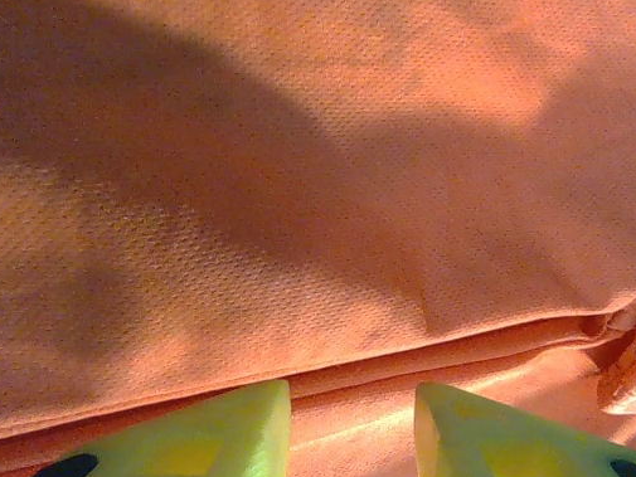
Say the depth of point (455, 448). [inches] Around 2.6 inches.
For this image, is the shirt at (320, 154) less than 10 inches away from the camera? Yep.
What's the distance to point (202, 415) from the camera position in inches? Around 3.0 inches.
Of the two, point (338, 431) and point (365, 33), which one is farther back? Point (338, 431).
